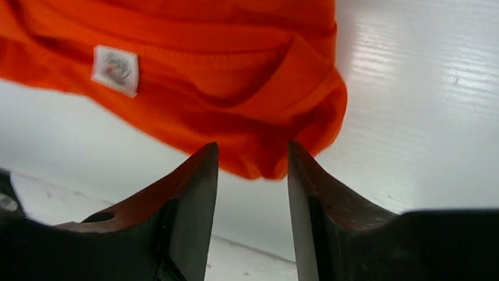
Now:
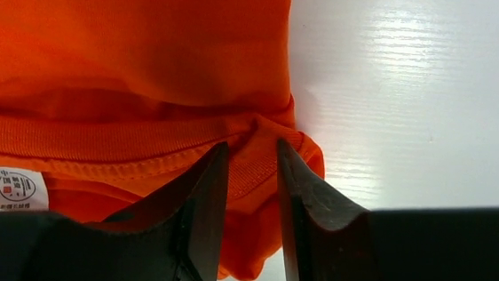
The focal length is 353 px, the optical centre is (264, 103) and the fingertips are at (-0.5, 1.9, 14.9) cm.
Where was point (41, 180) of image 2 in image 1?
[135, 64]
